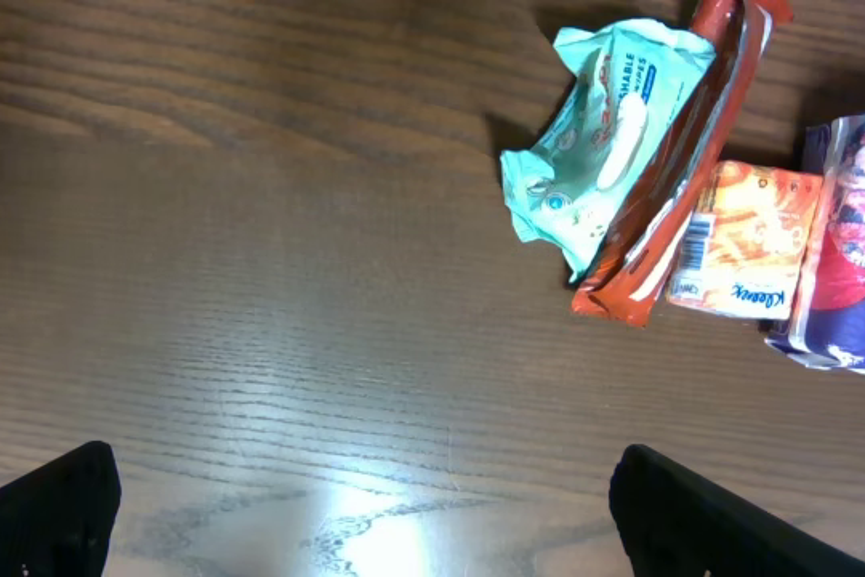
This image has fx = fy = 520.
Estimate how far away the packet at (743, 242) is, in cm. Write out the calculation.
Actual span ~ 7.3 cm
Edges: (725, 315), (762, 167)
Apparent span = sqrt((762 - 725)**2 + (315 - 167)**2) = 153 px
Depth = focal length * actual span / apparent span = 520 * 7.3 / 153 = 24.8 cm
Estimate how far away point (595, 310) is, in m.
0.264
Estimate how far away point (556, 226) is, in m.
0.242
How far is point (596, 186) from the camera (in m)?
0.233
